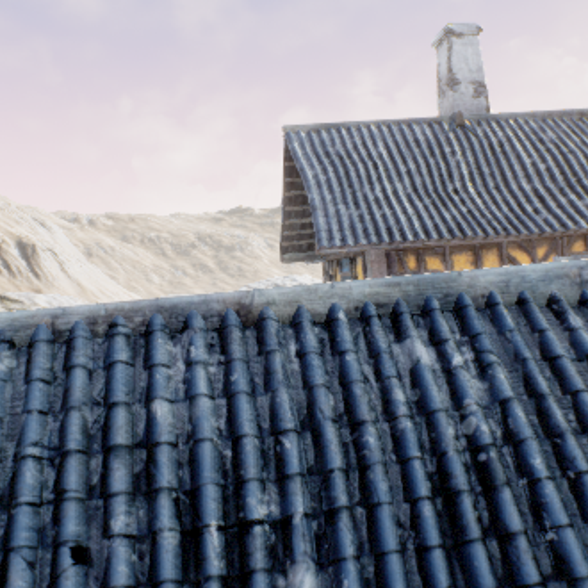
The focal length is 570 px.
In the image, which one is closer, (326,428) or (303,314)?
(326,428)

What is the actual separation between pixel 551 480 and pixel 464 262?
31.4 ft

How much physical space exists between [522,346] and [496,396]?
13.6 inches

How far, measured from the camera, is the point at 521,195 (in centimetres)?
1246

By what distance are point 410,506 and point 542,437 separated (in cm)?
75

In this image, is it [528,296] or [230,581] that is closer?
[230,581]

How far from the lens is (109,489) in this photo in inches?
96.3

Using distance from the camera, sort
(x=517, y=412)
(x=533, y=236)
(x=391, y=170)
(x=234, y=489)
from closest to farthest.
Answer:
(x=234, y=489) < (x=517, y=412) < (x=533, y=236) < (x=391, y=170)

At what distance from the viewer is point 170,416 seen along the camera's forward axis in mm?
2676

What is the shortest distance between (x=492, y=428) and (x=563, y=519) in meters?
0.46

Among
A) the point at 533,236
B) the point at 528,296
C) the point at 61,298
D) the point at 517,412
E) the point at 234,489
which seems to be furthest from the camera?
the point at 61,298

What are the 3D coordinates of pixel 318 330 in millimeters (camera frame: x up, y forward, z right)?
(-192, 3063, 123)

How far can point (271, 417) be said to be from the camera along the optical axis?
2733mm

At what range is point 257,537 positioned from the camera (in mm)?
2398

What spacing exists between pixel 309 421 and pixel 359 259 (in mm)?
9782

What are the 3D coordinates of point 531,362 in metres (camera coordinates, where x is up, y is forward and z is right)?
(-0.35, 2.98, 1.21)

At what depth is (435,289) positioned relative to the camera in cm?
322

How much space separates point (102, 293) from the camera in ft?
225

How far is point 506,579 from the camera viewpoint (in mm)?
2445

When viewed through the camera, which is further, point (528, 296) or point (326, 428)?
point (528, 296)

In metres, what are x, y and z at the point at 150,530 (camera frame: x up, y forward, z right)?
(-0.99, 2.40, -0.60)

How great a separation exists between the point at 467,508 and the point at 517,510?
0.23 m

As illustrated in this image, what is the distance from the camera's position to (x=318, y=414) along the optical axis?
2737 mm
